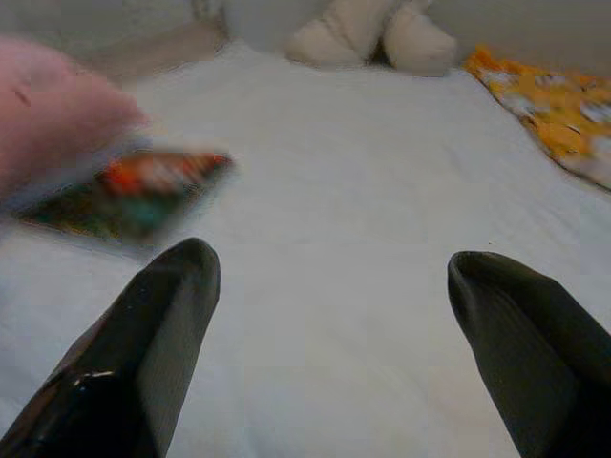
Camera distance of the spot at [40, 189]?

Estimated at 0.398 m.

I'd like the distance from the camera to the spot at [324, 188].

Approximately 0.472 m.

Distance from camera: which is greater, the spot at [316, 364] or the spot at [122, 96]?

The spot at [122, 96], it's more distant.

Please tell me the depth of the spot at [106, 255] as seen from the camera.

It's about 0.337 m away.

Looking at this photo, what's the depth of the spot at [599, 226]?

Its depth is about 0.442 m.

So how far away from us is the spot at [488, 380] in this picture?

That's 0.085 m.

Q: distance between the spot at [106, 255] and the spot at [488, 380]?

Close to 0.331 m.

